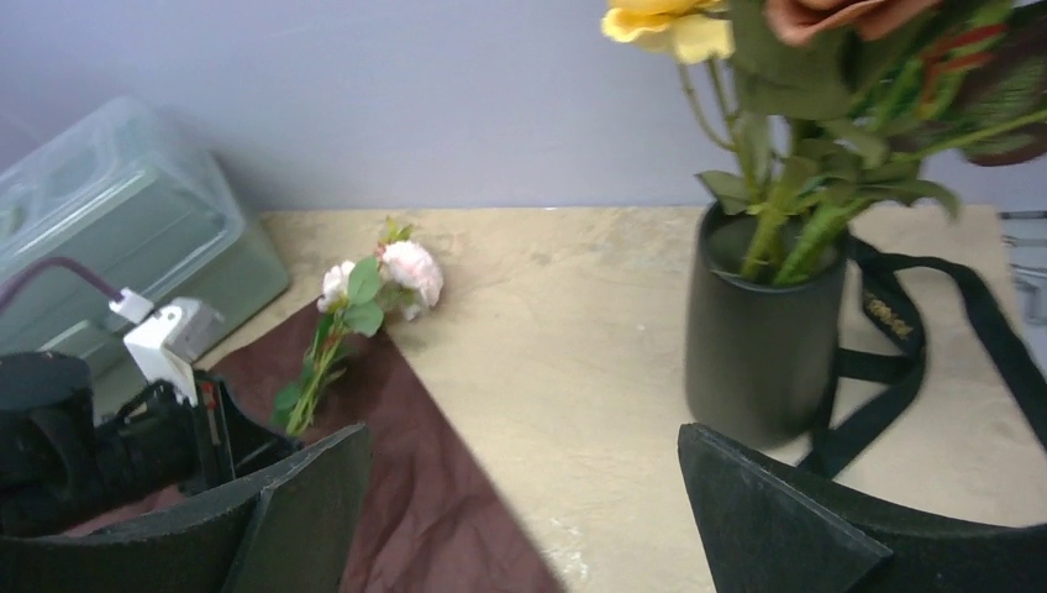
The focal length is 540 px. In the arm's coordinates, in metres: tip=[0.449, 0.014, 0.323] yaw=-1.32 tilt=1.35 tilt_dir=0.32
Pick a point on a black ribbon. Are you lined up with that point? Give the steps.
Black ribbon: pixel (888, 308)
Spot straight below the gripper: (647, 582)
Offset right in the image ≈ 0.216 m
Offset up in the image ≈ 0.178 m
Image right, in the arm's axes = (cos(yaw), sin(yaw)) = (cos(-1.32), sin(-1.32)) = (0.248, -0.969)
Image up, in the arm's axes = (-sin(yaw), cos(yaw)) = (0.969, 0.248)
Move = offset right × image right + offset up × image up = 0.216 × (0.248, -0.969) + 0.178 × (0.969, 0.248) = (0.226, -0.165) m
Goal = tip + move = (0.449, 0.014) + (0.226, -0.165) = (0.675, -0.151) m
Length of the move = √(0.226² + (-0.165)²) = 0.280 m
Lined up (within 0.02 m)? 0.280 ≥ 0.02, so no
